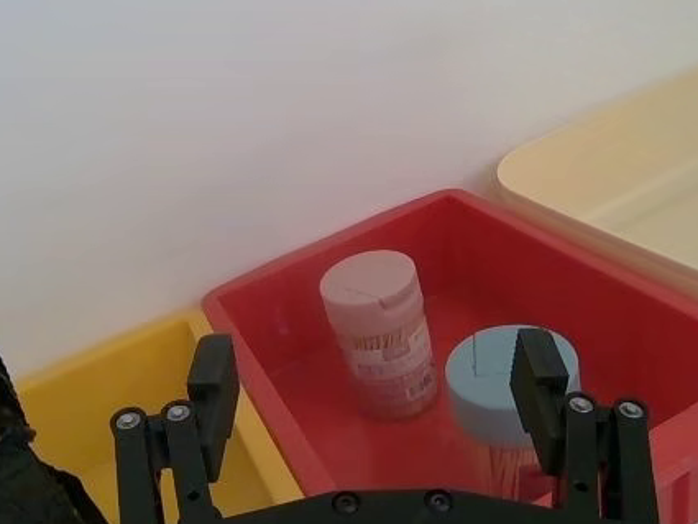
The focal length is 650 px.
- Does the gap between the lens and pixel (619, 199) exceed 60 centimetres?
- no
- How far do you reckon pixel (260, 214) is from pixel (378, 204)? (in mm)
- 82 millimetres
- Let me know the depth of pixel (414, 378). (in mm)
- 351 millimetres
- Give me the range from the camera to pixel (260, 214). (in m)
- 0.401 metres
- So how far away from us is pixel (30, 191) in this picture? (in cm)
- 34.4 centimetres
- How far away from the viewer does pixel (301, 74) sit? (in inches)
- 15.5 inches
